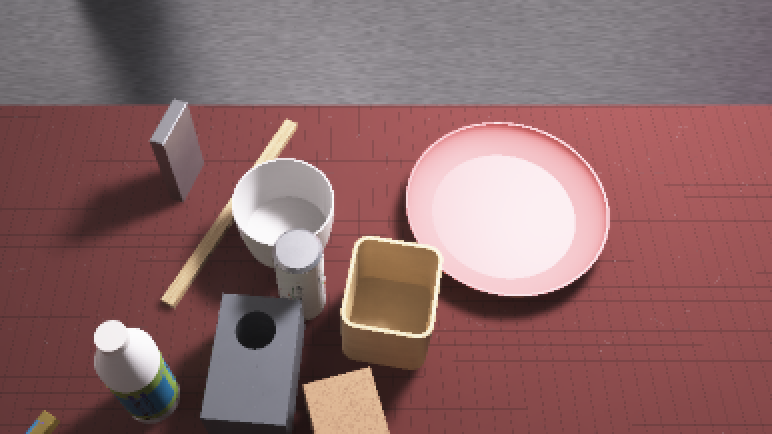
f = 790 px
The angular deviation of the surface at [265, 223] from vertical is 90°.
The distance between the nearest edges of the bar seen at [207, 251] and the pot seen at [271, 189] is 0.5 inches.
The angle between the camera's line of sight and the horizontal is 60°.
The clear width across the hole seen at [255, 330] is 1.7 inches.
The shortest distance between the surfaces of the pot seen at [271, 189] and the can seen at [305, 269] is 0.4 inches.
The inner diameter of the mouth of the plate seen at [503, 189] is 9.6 inches.
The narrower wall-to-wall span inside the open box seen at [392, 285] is 3.5 inches.
